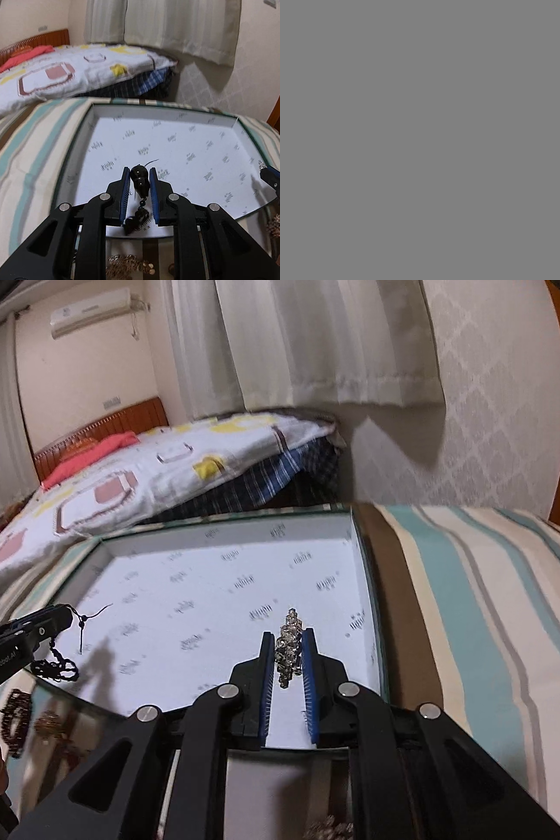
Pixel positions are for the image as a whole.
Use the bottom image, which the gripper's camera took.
How much depth separates the spot at pixel (461,682) from the spot at pixel (297,492) in inches? -> 26.4 inches.
How far back from the lens is the spot at pixel (347,399) in inches? -> 27.2 inches.
In this picture, how far from the camera is the spot at pixel (147,538) in inches? -> 11.6 inches.
